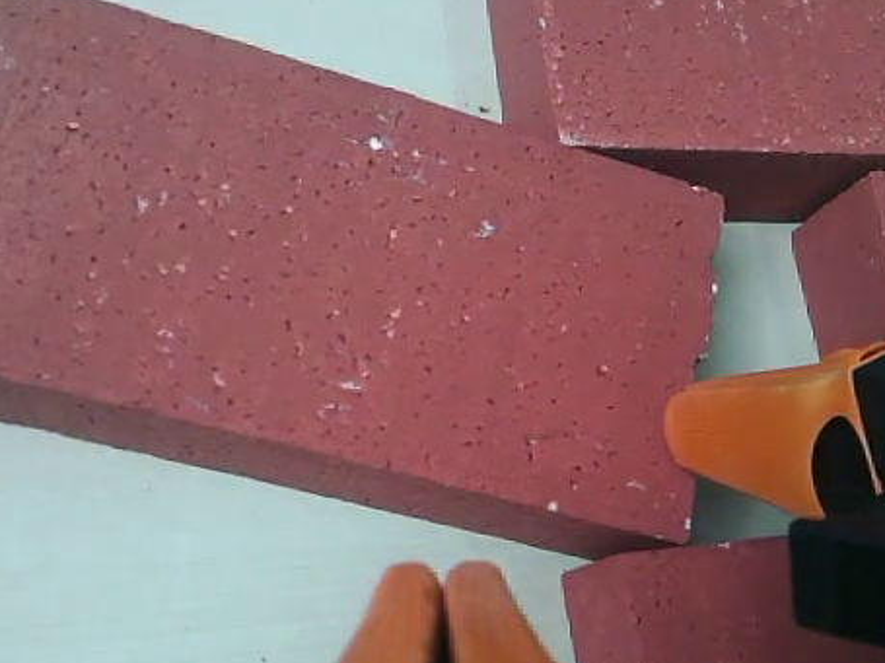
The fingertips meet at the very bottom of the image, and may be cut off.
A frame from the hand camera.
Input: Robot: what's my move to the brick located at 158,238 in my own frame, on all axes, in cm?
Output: Left: 7.6 centimetres; up: 1.7 centimetres; forward: 15.8 centimetres.
